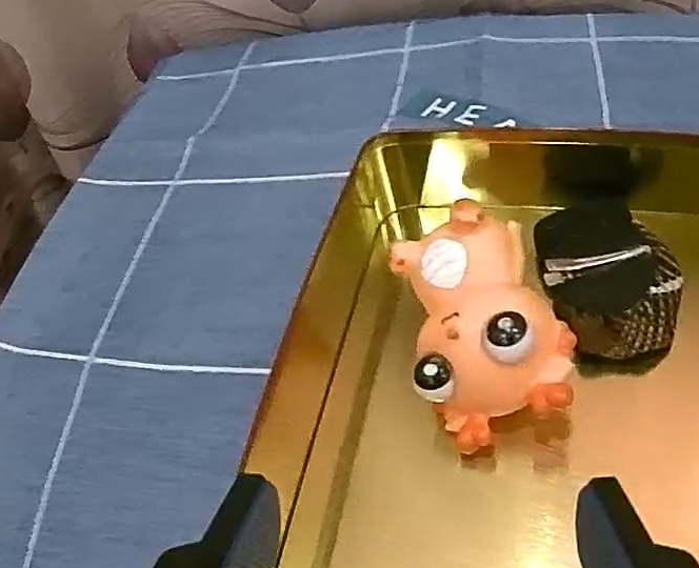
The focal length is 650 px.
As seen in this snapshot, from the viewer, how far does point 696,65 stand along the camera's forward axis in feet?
1.116

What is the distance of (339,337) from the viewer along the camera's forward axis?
0.259 meters

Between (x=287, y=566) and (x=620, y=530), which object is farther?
(x=287, y=566)

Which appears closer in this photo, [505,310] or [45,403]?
[505,310]

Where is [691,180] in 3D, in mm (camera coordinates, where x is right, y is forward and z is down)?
(146, 249, -47)

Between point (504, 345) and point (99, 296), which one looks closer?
point (504, 345)

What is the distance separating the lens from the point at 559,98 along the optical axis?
34.6cm

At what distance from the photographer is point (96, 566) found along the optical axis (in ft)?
0.756

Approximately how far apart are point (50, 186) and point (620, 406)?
628 mm

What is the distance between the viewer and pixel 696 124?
0.307 meters

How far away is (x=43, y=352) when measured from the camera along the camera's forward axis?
306mm

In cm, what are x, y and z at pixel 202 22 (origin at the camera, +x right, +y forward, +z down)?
(-12.0, 47.5, -20.6)

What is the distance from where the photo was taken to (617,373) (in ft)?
0.750

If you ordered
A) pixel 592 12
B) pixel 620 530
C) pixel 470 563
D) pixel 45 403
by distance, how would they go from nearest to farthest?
pixel 620 530 → pixel 470 563 → pixel 45 403 → pixel 592 12

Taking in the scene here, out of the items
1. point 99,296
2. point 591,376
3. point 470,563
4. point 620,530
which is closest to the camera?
point 620,530

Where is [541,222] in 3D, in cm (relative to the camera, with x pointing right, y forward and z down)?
(8.3, 27.2, -2.7)

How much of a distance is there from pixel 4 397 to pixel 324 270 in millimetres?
183

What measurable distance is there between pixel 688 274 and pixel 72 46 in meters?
0.476

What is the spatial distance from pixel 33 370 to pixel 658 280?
294mm

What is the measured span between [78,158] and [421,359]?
43.9cm

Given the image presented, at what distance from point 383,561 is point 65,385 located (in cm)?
17.8

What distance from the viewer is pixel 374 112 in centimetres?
38.0

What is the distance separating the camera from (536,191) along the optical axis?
0.283 meters
